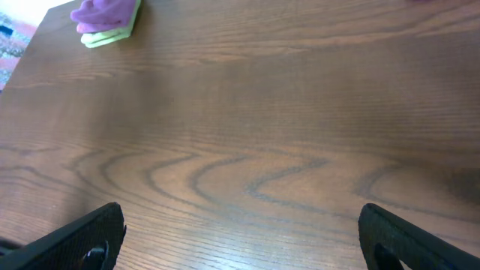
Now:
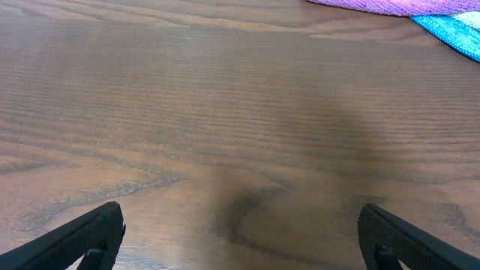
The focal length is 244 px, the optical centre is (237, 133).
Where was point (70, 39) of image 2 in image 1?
[233, 75]
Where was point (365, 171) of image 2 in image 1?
[474, 149]
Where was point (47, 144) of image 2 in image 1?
[241, 146]
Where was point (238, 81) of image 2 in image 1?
[356, 88]
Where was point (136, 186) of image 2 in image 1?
[299, 167]
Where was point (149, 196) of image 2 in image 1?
[308, 173]
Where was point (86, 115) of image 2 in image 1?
[258, 126]
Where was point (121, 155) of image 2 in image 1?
[285, 149]
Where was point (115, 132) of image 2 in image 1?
[278, 135]
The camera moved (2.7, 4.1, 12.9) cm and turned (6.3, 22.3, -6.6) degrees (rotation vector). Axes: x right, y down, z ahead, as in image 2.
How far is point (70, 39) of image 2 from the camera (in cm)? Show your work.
In image 1: (233, 75)
Lens distortion: small
Without the rotation = (233, 75) rotated by (-6.3, -22.3, 6.6) degrees = (139, 94)
Disparity in x = 139 - 70 = 69 px
Pixels from centre = 139 - 237 = -98 px
Depth = (focal length · move right - pixels from centre · move ahead) / disparity = (244 · 2.7 - (-98) · 12.9) / 69 = (658.8 - (-1264.2)) / 69 = 1923 / 69 = 27.9 cm
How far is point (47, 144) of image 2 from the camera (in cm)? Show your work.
In image 1: (241, 146)
Lens distortion: small
Without the rotation = (241, 146) rotated by (-6.3, -22.3, 6.6) degrees = (138, 170)
Disparity in x = 138 - 47 = 91 px
Pixels from centre = 138 - 237 = -99 px
Depth = (focal length · move right - pixels from centre · move ahead) / disparity = (244 · 2.7 - (-99) · 12.9) / 91 = (658.8 - (-1277.1)) / 91 = 1935.9 / 91 = 21.3 cm
